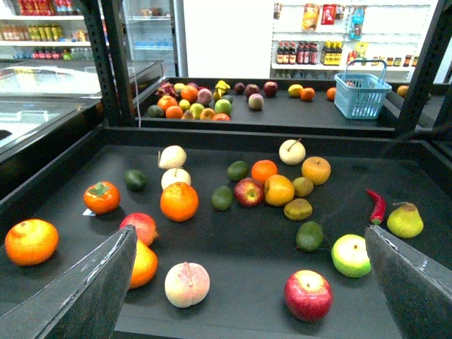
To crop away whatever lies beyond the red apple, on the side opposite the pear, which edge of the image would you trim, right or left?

Left.

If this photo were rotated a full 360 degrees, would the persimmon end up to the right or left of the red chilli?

Left.

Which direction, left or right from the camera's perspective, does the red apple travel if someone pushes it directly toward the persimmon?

Left.

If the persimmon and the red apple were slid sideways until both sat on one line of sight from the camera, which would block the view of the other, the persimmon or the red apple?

The red apple.

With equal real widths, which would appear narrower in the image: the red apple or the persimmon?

The persimmon.

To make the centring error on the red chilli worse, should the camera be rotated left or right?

Left.

